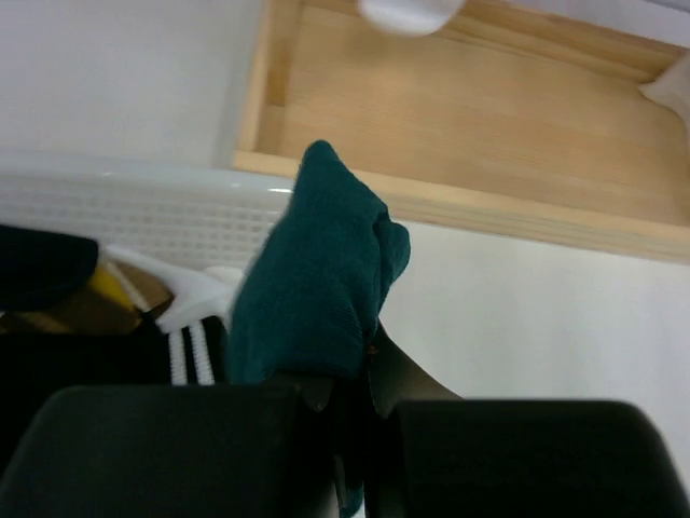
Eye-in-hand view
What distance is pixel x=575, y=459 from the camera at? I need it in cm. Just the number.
3.0

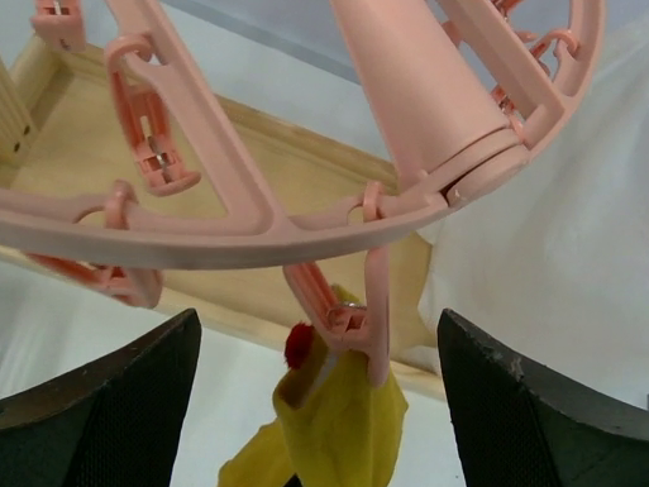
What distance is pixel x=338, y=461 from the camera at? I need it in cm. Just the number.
18.2

